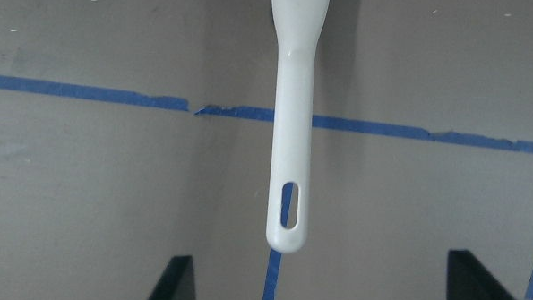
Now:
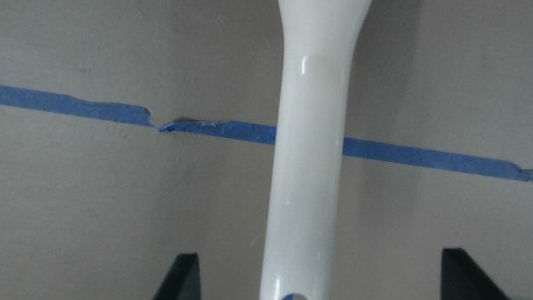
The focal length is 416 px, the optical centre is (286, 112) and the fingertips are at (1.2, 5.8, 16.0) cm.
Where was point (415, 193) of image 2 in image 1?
[362, 152]
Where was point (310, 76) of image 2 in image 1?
[293, 66]
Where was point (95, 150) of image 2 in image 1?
[150, 129]
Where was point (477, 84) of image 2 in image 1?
[394, 77]
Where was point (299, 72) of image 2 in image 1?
[288, 63]
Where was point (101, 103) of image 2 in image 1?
[157, 97]
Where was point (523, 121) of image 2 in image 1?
[426, 100]
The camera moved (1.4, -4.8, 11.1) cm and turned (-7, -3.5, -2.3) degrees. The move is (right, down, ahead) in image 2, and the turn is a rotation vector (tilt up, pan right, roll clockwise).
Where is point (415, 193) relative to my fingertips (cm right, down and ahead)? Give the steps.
Match in image 1: (362, 152)
Lens distortion: small
Corrected for the turn = (362, 152) rotated by (7, 3.5, 2.3) degrees = (388, 105)
Parallax in y = 105 - 193 = -88 px
Pixels from centre = 105 - 112 = -7 px
Depth = (focal length * move down - pixels from centre * move ahead) / parallax = (416 * (-4.8) - (-7) * 11.1) / (-88) = (-1996.8 - (-77.7)) / (-88) = -1919.1 / (-88) = 21.8 cm
Right of the camera = (x - centre x) * depth / focal length = (415 - 286) * 21.8 / 416 = 6.8 cm
Down from the camera = (y - centre y) * depth / focal length = (193 - 112) * 21.8 / 416 = 4.2 cm
From the fingertips = (right, down, depth) - fingertips = (6.8, 4.2, 21.8) - (1.2, 5.8, 16.0) = (5.6, -1.6, 5.8) cm
Is that point where the fingertips would close? no
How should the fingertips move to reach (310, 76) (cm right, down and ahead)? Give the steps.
Match in image 1: (293, 66)
Lens distortion: small
Corrected for the turn = (293, 66) rotated by (7, 3.5, 2.3) degrees = (322, 14)
Parallax in y = 14 - 76 = -62 px
Pixels from centre = 14 - 112 = -98 px
Depth = (focal length * move down - pixels from centre * move ahead) / parallax = (416 * (-4.8) - (-98) * 11.1) / (-62) = (-1996.8 - (-1087.8)) / (-62) = -909 / (-62) = 14.7 cm
Right of the camera = (x - centre x) * depth / focal length = (310 - 286) * 14.7 / 416 = 0.8 cm
Down from the camera = (y - centre y) * depth / focal length = (76 - 112) * 14.7 / 416 = -1.3 cm
From the fingertips = (right, down, depth) - fingertips = (0.8, -1.3, 14.7) - (1.2, 5.8, 16.0) = (-0.4, -7.1, -1.3) cm
Is that point where the fingertips would close? no
